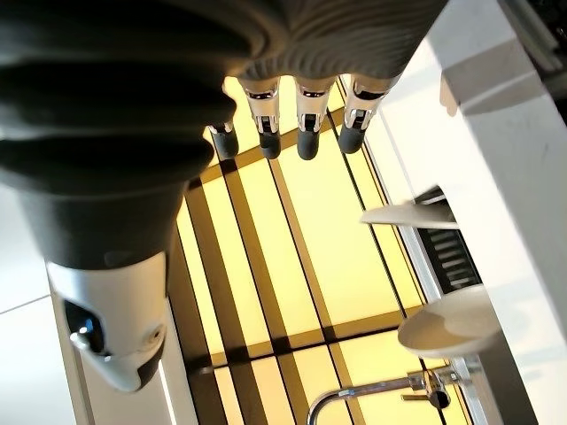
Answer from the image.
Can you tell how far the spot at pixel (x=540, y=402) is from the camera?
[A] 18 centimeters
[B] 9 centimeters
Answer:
A
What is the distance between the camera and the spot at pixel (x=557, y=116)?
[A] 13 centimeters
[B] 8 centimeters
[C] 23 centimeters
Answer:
A
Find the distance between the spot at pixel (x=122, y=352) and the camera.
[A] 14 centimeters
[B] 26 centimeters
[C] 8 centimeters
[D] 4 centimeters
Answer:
C
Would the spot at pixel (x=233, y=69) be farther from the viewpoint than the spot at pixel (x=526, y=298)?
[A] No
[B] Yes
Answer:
A
